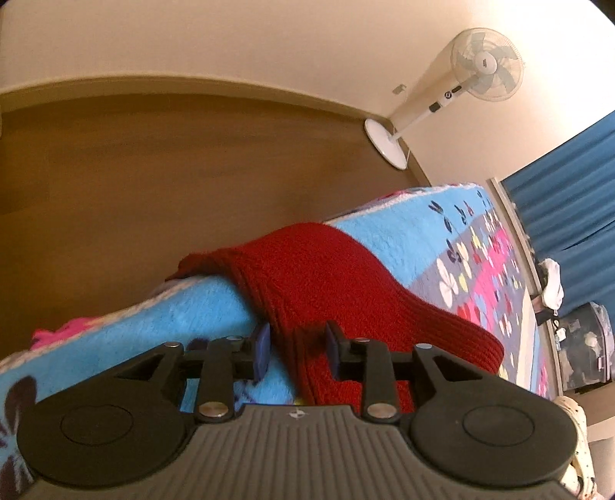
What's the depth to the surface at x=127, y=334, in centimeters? 10.5 centimeters.
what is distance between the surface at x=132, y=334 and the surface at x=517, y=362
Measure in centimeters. 76.7 centimeters.
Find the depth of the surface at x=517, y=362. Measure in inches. 20.3 inches.
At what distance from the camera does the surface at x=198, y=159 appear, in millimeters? 798 millimeters.
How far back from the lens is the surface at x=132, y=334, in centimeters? 10.7 centimeters.
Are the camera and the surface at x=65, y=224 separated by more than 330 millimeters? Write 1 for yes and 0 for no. 1
